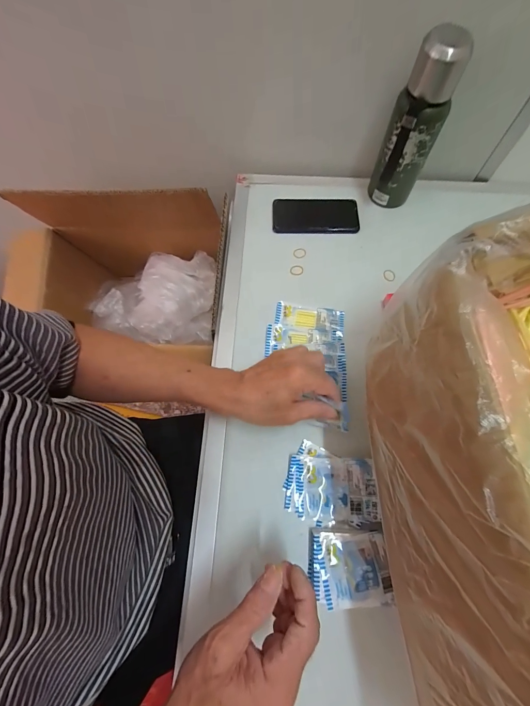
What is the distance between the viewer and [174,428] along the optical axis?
729 mm

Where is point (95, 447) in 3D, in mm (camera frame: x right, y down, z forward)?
(-165, 95, 292)

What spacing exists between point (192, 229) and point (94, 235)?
23.1 cm

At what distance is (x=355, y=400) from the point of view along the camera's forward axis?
1.433 feet

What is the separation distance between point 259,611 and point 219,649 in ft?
0.12

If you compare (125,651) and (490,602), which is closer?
(490,602)

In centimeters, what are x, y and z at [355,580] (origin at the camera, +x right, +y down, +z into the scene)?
(10.0, 24.9, 29.6)

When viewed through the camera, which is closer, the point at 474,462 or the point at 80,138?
the point at 474,462

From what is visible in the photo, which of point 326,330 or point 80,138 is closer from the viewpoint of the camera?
point 326,330

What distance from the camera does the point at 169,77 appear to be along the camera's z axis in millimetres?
428

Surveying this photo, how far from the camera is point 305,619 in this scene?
0.21 m

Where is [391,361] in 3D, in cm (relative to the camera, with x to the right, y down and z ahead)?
(11.0, 0.8, 24.4)

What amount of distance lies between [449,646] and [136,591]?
0.29 m

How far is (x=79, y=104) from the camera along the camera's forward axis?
1.633 feet

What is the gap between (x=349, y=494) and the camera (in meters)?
0.34

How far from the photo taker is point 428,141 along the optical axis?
16.91 inches

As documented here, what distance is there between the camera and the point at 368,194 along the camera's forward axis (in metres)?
0.54

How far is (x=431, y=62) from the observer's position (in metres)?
0.37

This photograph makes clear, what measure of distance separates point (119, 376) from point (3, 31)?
48.3cm

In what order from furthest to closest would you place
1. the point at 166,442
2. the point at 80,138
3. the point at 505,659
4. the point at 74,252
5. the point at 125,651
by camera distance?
the point at 74,252
the point at 166,442
the point at 80,138
the point at 125,651
the point at 505,659

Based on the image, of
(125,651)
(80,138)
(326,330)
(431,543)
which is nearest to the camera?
(431,543)

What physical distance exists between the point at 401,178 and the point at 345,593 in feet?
1.95

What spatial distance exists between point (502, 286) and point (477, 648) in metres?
0.24
